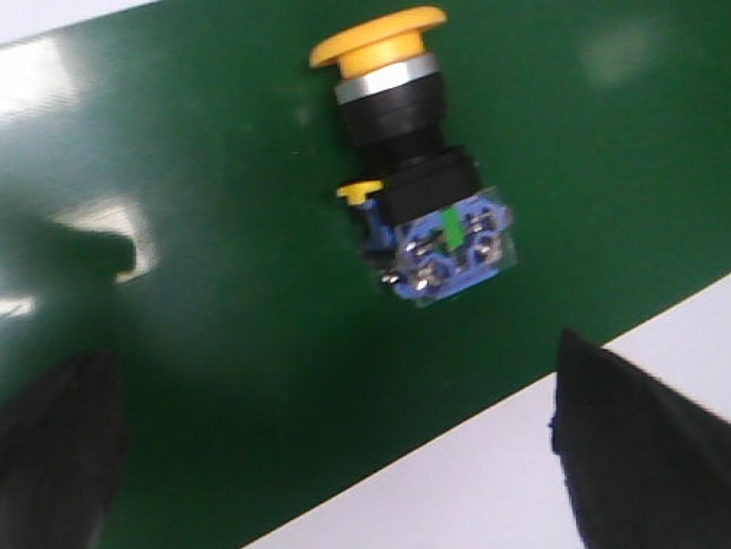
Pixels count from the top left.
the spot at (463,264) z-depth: 19.5 cm.
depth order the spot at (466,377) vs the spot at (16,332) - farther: The spot at (466,377).
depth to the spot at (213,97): 19.0 cm.
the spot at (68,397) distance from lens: 9.3 cm.
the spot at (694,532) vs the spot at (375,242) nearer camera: The spot at (694,532).
